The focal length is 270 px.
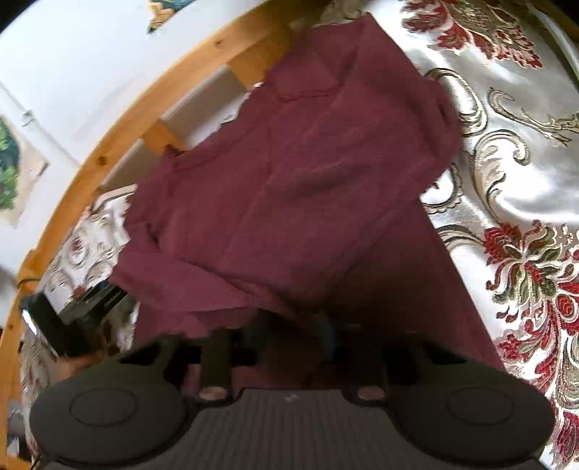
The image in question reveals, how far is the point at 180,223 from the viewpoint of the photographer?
31.0 centimetres

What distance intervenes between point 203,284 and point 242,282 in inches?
1.45

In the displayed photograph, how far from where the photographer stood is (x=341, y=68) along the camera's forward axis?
0.204 meters

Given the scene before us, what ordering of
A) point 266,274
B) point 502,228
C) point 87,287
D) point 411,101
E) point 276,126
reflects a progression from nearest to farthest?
point 502,228 → point 411,101 → point 266,274 → point 276,126 → point 87,287

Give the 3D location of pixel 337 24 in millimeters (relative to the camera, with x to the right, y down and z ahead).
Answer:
(49, -243, 208)

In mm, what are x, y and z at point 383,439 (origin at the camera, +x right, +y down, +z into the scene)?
(17, 36, 39)

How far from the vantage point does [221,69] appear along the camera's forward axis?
0.345 m

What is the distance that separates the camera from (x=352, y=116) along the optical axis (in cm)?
18.9

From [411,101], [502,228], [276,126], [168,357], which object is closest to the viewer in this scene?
[168,357]

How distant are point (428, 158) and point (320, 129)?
0.303ft

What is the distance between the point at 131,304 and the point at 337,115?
34.7cm

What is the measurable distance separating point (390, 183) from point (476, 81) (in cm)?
11.0

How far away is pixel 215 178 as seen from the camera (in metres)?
0.302

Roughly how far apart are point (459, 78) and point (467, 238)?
0.119 m

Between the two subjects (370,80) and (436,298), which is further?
(370,80)

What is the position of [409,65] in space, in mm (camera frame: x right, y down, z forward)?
(86, -136, 148)

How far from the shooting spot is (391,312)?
0.503 feet

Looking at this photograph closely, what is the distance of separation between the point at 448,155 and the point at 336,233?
0.320ft

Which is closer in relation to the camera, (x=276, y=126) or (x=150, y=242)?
(x=276, y=126)

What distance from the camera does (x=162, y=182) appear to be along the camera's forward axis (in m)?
0.371

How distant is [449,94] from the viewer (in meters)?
0.143

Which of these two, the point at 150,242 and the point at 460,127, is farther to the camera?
the point at 150,242

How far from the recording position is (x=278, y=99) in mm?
290
